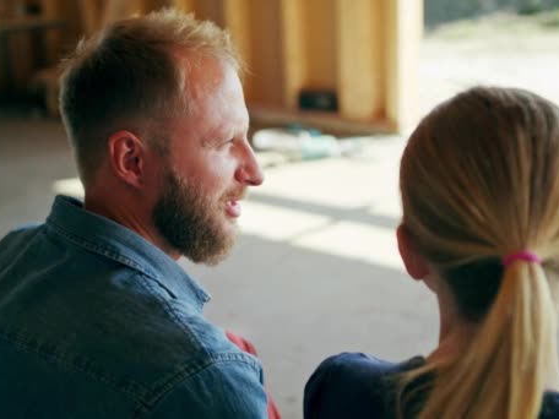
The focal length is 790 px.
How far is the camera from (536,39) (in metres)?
8.36

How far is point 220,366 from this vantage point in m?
1.12

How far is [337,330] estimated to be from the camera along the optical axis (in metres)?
2.93

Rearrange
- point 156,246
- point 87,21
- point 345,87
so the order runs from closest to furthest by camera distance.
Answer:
point 156,246 < point 345,87 < point 87,21

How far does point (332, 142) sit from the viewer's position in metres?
5.41

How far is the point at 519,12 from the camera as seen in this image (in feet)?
31.4

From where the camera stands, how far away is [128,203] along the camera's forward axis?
1459mm

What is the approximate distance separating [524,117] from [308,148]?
437 cm

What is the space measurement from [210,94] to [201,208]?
0.22 m

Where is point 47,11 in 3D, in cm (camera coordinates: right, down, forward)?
(-249, -212, 850)

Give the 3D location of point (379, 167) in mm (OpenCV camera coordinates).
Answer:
(635, -269, 4984)

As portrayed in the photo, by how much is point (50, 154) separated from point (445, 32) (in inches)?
211

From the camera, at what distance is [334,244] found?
3.75 meters

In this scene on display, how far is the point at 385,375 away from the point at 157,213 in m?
0.58

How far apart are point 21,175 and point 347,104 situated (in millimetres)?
2428

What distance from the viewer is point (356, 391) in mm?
1117

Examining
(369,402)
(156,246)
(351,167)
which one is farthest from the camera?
(351,167)

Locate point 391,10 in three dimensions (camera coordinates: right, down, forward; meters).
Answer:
(0.79, -1.41, 5.53)

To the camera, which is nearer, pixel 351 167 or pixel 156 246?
pixel 156 246

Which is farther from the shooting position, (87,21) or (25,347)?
(87,21)

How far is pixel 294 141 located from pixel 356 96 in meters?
0.80

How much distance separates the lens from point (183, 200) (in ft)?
4.85

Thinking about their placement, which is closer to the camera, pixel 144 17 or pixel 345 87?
pixel 144 17
